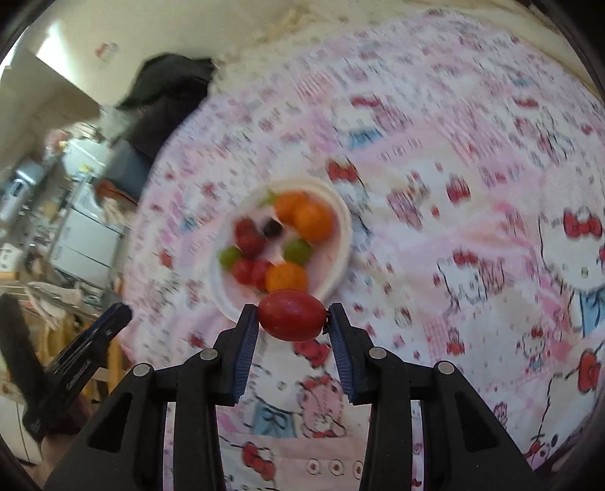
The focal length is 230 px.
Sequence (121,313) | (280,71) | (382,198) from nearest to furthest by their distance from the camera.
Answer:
1. (121,313)
2. (382,198)
3. (280,71)

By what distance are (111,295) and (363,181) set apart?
68.19 inches

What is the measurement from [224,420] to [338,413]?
126 millimetres

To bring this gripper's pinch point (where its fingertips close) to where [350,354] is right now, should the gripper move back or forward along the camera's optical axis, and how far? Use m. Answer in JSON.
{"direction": "back", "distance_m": 0.049}

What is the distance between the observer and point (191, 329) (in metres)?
0.288

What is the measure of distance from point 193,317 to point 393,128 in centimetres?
37.5

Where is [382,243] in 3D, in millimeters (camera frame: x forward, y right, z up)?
(220, 89, 8)

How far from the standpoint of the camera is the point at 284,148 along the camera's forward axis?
363 millimetres

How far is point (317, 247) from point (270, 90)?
1.613 feet

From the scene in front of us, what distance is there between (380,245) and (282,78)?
0.579 meters

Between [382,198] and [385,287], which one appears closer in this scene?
[385,287]

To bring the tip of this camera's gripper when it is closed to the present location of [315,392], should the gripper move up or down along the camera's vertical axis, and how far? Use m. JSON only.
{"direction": "down", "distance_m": 0.090}

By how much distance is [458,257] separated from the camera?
0.166 metres

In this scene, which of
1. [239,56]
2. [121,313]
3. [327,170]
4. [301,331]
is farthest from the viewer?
[239,56]

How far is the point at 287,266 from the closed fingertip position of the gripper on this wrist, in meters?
0.111

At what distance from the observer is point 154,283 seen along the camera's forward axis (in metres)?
0.370

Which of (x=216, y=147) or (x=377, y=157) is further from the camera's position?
(x=216, y=147)

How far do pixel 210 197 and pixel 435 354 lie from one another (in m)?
0.398

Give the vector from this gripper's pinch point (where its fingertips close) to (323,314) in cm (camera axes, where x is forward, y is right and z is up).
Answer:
(-1.3, 1.5, 0.4)

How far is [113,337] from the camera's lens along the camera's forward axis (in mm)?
160

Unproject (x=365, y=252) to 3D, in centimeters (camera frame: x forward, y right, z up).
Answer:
(22.2, 7.1, -0.1)

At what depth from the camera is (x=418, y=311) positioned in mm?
169

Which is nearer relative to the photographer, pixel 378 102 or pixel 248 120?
pixel 378 102

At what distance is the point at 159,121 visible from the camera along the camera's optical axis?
682 millimetres

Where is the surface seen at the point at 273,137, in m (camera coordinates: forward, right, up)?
(0.404, -0.036, 0.215)

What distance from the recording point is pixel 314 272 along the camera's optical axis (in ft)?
0.842

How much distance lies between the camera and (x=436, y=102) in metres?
0.231
